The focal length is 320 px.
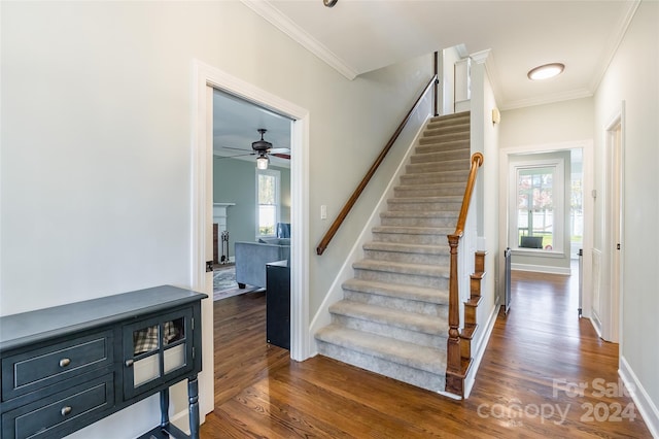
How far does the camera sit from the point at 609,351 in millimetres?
2818

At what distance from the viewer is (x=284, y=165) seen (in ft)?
30.0

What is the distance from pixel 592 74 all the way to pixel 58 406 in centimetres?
487

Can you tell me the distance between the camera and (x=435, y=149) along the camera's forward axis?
4805 millimetres

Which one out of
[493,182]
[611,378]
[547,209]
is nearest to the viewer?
[611,378]

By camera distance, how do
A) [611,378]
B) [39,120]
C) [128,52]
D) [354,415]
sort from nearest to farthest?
[39,120], [128,52], [354,415], [611,378]

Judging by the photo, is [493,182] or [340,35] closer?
[340,35]

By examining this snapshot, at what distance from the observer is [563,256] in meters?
6.56

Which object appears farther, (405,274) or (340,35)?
(405,274)

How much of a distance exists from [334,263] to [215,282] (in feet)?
10.4

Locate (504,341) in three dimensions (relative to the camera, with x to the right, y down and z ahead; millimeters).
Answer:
(1668, 1166, 3055)

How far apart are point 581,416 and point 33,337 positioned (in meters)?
2.75

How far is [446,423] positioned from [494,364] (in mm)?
973

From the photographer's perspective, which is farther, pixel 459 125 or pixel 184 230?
pixel 459 125

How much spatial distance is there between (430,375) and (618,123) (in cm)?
267

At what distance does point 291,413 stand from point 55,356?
1381 mm

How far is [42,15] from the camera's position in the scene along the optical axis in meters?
1.25

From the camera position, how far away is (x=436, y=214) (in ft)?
11.9

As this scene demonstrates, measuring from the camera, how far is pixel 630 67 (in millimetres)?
2318

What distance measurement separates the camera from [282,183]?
9148 mm

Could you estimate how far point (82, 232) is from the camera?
4.48 ft

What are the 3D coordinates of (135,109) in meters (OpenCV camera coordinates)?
(-0.93, -0.53, 1.53)

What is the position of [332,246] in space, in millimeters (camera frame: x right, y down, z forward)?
(25, 261, 3053)
